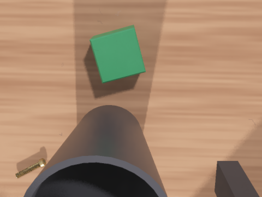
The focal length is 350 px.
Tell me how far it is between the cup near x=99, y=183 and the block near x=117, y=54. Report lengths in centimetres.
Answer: 8.6 cm
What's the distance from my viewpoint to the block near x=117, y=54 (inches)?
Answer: 8.3 in
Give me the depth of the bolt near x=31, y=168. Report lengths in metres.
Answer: 0.255 m
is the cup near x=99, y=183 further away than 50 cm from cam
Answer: No
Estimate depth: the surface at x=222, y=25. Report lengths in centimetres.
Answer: 23.4 cm
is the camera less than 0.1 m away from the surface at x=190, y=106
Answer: No
